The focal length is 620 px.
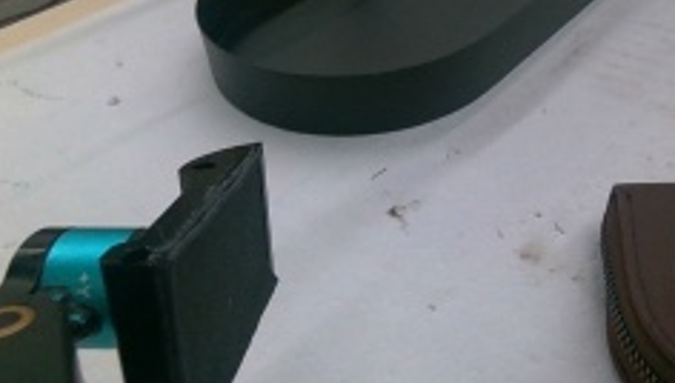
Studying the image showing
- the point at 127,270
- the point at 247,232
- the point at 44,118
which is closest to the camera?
the point at 127,270

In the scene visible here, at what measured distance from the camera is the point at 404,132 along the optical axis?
0.262 meters

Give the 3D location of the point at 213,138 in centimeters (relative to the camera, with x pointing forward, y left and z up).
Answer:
(27.6, 5.2, 2.3)

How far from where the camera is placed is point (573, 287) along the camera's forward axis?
0.634 feet

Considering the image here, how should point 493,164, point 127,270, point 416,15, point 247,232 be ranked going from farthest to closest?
point 416,15
point 493,164
point 247,232
point 127,270

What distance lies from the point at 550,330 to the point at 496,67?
5.17 inches

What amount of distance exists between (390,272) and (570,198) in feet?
0.240

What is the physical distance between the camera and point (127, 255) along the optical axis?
7.7cm

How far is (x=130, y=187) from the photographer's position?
10.26 inches

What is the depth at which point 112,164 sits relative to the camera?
273 mm

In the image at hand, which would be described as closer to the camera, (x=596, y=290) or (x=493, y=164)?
(x=596, y=290)

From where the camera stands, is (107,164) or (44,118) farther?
(44,118)

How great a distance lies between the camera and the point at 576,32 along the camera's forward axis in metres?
0.301

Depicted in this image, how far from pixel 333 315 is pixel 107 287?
130mm

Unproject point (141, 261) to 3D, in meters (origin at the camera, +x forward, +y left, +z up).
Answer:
(0.076, 0.022, -0.008)

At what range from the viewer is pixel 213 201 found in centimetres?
8.9

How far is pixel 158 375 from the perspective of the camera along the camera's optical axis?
7.9 centimetres

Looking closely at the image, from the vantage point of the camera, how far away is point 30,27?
37.7 cm

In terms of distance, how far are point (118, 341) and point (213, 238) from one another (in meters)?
0.017

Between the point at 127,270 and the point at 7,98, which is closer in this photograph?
the point at 127,270

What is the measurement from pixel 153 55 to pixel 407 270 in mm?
199

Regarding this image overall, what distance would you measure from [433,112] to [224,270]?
185 millimetres

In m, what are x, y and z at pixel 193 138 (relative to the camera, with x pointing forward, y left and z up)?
(0.278, 0.061, 0.023)
